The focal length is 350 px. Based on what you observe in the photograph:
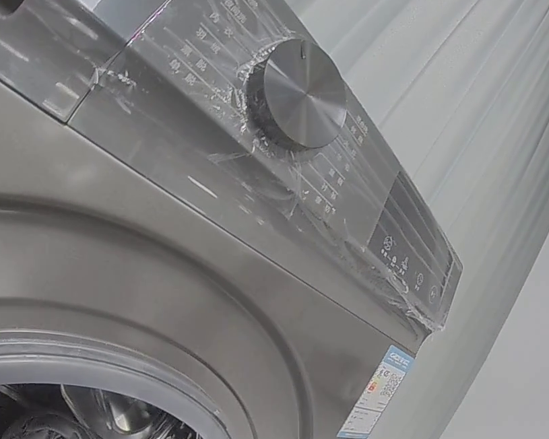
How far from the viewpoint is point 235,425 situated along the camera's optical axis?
0.235 m

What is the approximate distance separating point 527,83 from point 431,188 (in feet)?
2.938

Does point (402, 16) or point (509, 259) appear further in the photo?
point (509, 259)

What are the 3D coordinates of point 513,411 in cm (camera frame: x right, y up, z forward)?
(154.6, -122.5, 167.8)

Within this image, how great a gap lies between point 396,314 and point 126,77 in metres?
0.270

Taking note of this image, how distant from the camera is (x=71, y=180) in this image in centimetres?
15.2

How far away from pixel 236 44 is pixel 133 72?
0.051 metres

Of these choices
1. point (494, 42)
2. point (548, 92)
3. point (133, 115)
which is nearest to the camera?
point (133, 115)

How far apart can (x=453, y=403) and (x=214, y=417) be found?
233.1cm

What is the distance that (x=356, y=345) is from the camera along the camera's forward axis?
277mm

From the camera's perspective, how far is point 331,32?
2.709ft

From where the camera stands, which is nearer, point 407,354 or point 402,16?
point 407,354

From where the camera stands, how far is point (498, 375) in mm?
1880

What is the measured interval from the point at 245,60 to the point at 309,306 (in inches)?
6.15

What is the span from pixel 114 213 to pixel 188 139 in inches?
1.86

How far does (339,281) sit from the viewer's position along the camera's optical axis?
0.246m

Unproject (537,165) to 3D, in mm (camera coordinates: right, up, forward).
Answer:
(1505, 416, 1726)

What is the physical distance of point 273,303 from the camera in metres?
0.222

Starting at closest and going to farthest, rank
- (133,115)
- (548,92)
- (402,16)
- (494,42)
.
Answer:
(133,115) → (402,16) → (494,42) → (548,92)

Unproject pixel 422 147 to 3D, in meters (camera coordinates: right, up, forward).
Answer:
(0.468, 0.255, 1.102)

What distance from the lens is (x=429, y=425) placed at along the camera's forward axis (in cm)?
174.2

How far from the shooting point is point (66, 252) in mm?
162

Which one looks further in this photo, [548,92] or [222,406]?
[548,92]
